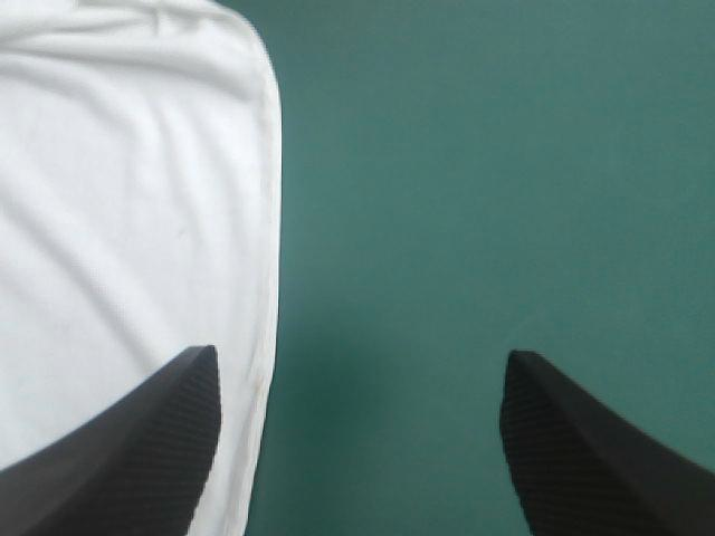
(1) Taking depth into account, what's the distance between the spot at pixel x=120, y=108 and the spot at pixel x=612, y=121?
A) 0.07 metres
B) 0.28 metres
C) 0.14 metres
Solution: B
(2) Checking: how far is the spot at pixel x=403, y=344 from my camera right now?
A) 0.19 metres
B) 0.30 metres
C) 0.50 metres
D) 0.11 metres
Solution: B
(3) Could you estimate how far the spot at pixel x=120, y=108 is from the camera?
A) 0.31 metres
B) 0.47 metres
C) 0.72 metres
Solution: A
